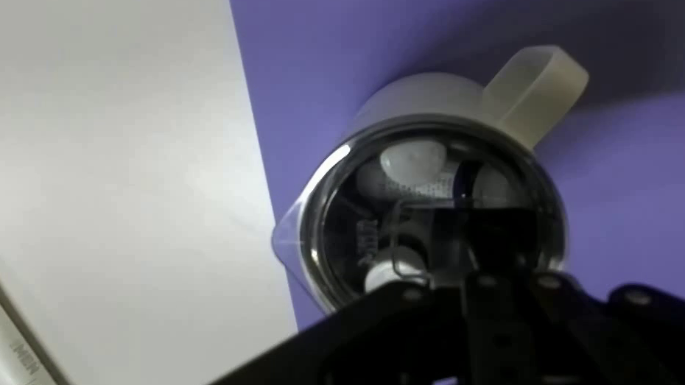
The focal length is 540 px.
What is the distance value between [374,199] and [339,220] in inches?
0.51

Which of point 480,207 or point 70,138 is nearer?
point 480,207

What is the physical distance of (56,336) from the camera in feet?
1.10

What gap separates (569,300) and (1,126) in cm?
29.0

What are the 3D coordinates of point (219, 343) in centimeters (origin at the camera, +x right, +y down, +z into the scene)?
(-7.0, 8.7, 31.9)

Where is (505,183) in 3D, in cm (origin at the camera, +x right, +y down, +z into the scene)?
(5.0, -0.3, 16.1)

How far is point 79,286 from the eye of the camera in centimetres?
32.1

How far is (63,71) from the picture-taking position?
0.28 meters

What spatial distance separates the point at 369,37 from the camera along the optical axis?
244 mm

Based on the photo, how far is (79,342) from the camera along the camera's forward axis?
13.20 inches

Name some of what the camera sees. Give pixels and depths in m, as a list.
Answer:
- lid (348, 215): 0.175 m

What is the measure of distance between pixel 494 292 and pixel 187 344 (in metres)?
0.25

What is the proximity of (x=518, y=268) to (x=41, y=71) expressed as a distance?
250 millimetres

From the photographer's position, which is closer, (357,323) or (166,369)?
(357,323)

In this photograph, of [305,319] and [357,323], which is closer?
[357,323]

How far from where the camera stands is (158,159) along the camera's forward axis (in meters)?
0.28

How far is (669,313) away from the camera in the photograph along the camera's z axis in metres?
0.11

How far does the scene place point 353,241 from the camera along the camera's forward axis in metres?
0.18
